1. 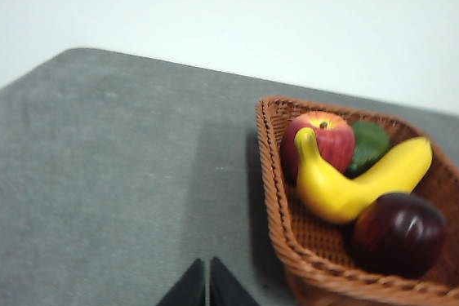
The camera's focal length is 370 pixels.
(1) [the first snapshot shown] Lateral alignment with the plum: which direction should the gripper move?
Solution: Right
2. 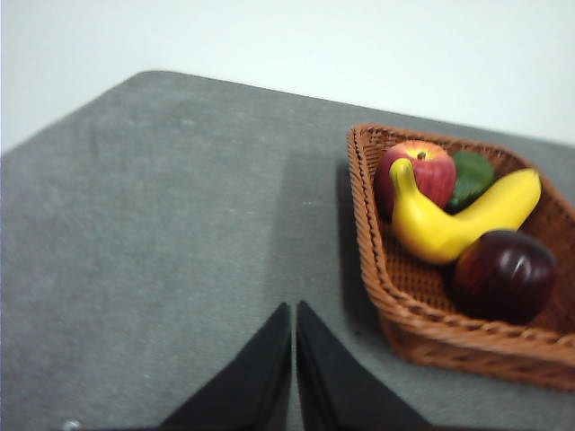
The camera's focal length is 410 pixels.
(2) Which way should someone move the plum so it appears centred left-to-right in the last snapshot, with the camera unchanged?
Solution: Left
